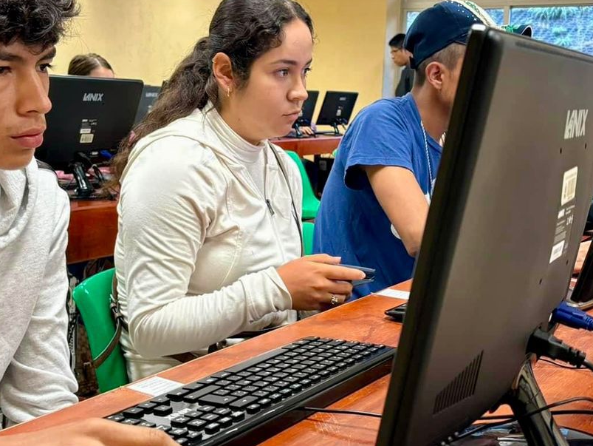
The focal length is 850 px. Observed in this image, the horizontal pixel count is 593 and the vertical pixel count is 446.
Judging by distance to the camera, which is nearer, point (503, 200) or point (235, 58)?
point (503, 200)

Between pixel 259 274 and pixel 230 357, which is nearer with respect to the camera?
pixel 230 357

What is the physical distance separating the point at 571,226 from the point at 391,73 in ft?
30.0

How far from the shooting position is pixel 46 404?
45.4 inches

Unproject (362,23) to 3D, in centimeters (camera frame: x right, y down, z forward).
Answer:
(73, -225, 966)

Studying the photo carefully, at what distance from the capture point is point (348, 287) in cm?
145

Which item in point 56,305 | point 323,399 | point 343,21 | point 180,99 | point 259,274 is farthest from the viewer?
point 343,21

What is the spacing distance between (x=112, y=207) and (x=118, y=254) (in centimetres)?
146

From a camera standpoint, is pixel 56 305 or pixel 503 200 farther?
pixel 56 305

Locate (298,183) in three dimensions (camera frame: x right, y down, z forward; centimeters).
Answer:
(0, -9, 194)

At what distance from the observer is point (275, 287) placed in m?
1.42

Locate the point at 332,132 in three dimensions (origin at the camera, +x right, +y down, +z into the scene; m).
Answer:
(0.35, -0.88, 8.32)

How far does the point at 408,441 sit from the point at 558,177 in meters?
0.25

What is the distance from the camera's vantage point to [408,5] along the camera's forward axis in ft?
31.8

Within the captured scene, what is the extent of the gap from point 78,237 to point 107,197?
1.13 feet

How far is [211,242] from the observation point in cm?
161

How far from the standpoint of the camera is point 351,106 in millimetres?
8102

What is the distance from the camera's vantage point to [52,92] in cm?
282

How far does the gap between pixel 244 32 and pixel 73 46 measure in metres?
6.56

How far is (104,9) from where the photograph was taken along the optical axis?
26.5ft

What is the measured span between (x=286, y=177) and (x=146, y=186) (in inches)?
18.2

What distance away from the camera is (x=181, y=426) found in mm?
803

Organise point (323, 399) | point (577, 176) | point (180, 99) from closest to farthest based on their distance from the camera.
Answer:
1. point (577, 176)
2. point (323, 399)
3. point (180, 99)
